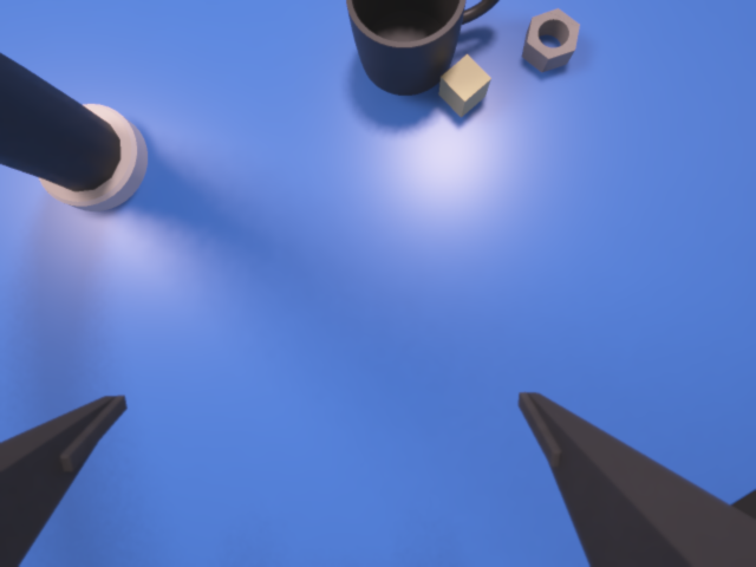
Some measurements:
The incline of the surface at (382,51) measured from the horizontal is 90 deg.
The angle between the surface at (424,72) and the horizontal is 87 deg.
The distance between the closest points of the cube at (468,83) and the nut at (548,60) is 1.8 inches.
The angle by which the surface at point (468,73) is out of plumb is 90 deg.
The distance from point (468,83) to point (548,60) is 2.8 inches.
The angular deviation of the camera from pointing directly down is 7 deg.
